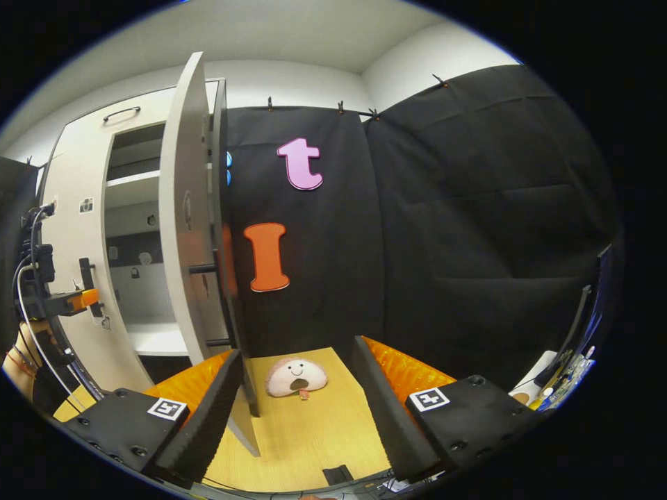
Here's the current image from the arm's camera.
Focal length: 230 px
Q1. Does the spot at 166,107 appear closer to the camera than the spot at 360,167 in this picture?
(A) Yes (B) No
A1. (A) Yes

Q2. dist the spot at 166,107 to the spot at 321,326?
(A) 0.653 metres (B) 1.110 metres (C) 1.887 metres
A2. (A) 0.653 metres

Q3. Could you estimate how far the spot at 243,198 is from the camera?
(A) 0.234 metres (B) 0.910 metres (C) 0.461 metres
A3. (C) 0.461 metres

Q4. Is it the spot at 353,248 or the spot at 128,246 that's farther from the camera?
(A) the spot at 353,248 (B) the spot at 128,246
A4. (A) the spot at 353,248

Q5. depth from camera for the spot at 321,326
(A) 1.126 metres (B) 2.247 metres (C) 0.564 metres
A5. (C) 0.564 metres

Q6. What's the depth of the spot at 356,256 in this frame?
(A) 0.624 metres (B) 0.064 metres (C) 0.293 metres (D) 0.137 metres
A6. (A) 0.624 metres

